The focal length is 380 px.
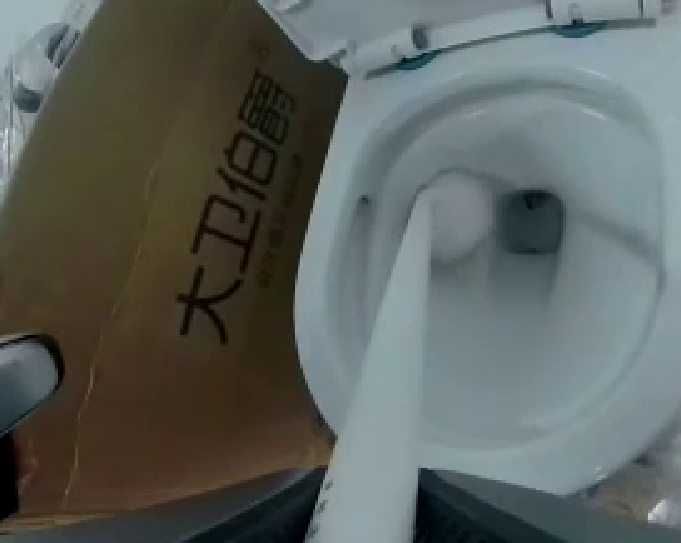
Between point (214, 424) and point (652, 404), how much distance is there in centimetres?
44.4

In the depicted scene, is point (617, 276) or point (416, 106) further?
point (416, 106)

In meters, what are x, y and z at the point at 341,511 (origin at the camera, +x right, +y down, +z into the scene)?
(0.000, 0.054, 0.077)

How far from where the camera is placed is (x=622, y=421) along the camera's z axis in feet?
0.603

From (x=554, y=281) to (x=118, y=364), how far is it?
484 mm

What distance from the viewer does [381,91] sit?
397mm

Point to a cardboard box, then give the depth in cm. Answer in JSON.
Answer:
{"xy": [161, 306], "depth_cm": 39.1}

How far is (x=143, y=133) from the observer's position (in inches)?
14.19

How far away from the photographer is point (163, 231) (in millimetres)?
389

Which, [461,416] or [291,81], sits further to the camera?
[291,81]

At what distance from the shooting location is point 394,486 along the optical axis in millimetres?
83

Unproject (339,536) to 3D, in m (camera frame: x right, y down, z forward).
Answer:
(-0.001, 0.057, 0.072)

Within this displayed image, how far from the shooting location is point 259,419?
492mm

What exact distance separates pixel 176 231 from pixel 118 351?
5.48 inches

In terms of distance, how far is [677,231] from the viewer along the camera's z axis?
0.623ft

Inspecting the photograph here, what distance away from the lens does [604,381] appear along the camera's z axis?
0.216 meters

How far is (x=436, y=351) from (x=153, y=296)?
0.308 meters

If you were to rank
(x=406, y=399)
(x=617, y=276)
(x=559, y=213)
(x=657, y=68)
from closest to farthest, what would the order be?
(x=406, y=399)
(x=657, y=68)
(x=617, y=276)
(x=559, y=213)
